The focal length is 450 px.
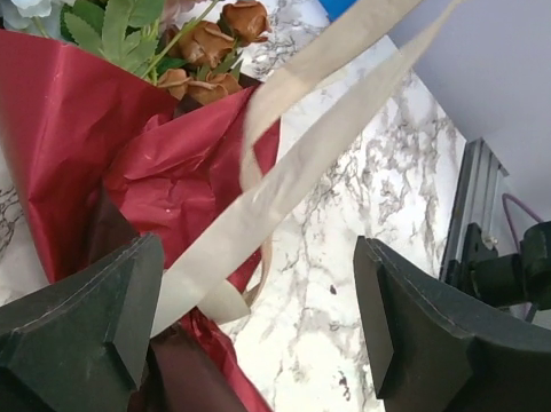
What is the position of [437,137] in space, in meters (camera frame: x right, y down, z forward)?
(0.250, -0.105, 0.688)

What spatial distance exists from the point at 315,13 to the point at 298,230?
31.6 centimetres

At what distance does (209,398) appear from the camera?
0.770 feet

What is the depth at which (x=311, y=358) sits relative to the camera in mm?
377

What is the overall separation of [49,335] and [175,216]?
20.4 centimetres

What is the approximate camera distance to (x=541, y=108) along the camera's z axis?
28.03 inches

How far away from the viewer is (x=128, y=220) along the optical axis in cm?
26.2

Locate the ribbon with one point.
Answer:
(339, 120)

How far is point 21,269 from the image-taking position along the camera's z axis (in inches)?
10.12

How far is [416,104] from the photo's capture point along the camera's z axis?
678mm

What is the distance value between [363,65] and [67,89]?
466mm

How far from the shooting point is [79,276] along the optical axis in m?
0.10

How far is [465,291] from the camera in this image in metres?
0.57

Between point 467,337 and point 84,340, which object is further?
point 84,340

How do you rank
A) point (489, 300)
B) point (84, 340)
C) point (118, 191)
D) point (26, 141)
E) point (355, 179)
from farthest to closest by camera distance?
point (489, 300) > point (355, 179) > point (118, 191) > point (26, 141) > point (84, 340)

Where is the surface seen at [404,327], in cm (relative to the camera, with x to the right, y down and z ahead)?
(2.7, 2.5, 9.4)

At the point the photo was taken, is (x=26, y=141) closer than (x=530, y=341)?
No

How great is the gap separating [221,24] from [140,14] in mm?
136
